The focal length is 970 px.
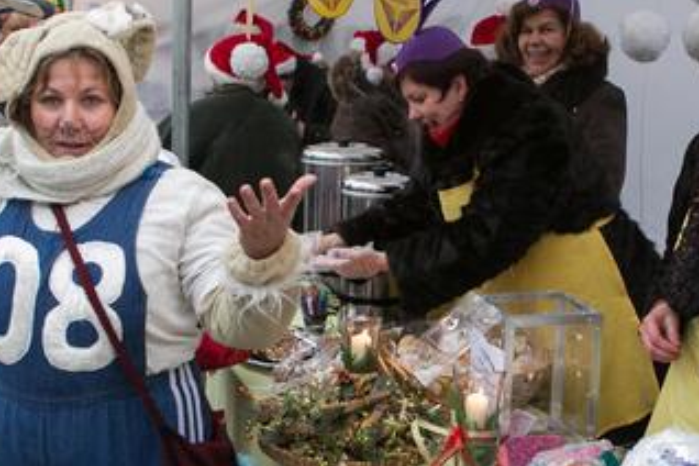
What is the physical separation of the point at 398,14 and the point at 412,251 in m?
1.68

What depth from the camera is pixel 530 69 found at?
4353 mm

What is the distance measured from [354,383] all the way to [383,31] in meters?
2.01

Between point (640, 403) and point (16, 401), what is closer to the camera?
point (16, 401)

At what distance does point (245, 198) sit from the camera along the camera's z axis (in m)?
1.69

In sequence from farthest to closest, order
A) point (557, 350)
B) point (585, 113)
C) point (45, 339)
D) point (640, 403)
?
point (585, 113) → point (640, 403) → point (557, 350) → point (45, 339)

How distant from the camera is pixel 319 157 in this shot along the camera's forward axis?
4.89 meters

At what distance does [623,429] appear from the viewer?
2.98m

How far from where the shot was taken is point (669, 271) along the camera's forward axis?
221cm

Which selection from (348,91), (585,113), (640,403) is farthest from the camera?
(348,91)

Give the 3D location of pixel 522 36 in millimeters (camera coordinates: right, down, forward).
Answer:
(766, -870, 4298)

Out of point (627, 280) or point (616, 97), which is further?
point (616, 97)

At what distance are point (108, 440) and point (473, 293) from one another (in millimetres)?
1144

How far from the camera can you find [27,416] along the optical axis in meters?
1.97

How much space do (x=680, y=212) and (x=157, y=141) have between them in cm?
127

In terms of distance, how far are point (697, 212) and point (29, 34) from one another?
1471 millimetres

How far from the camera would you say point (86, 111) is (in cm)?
198

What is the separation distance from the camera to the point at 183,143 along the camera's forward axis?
4535 millimetres

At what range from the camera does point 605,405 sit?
9.55 feet

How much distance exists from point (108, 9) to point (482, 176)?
109cm

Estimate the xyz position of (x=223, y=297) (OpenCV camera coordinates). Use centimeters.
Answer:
(-23, 12, 182)

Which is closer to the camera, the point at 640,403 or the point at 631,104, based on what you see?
the point at 640,403

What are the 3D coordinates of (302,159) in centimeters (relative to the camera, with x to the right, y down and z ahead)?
(-25, -39, 525)
